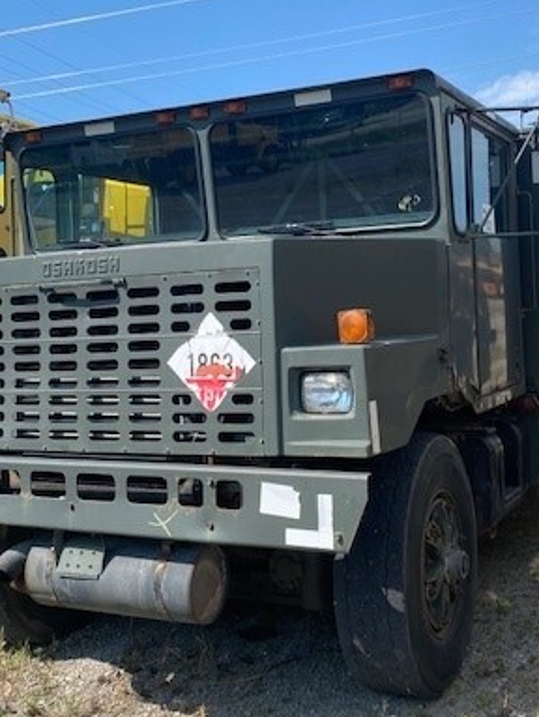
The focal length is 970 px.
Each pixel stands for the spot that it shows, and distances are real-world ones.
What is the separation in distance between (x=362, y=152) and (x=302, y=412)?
1.52 m

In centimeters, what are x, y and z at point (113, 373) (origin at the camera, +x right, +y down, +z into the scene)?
(-62, 6, 393)

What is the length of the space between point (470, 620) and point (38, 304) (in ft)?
7.81

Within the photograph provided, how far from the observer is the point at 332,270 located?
3.76 metres

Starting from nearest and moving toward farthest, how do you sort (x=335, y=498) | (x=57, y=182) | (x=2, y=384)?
(x=335, y=498)
(x=2, y=384)
(x=57, y=182)

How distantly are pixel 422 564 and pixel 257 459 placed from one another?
0.84 metres

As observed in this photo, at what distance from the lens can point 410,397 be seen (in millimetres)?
3785

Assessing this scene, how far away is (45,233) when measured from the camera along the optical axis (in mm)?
5419

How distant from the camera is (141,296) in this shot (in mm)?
3855

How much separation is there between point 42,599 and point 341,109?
257 cm

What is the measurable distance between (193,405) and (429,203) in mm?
1504

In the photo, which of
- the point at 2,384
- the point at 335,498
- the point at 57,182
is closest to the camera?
the point at 335,498

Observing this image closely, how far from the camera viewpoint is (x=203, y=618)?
153 inches

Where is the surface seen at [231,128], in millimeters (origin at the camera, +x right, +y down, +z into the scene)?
(-188, -1124, 4706)

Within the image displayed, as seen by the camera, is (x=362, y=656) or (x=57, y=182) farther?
(x=57, y=182)

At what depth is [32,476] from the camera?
4.14m

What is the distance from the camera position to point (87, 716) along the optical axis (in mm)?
4269

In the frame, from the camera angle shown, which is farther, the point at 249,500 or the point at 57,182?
the point at 57,182

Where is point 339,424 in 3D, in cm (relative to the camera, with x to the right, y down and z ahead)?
(25, 23, 349)

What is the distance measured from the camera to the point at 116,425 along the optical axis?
3.94 m

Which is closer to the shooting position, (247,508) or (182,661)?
(247,508)

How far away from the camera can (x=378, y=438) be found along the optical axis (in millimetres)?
3474

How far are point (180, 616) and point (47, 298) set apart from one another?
139cm
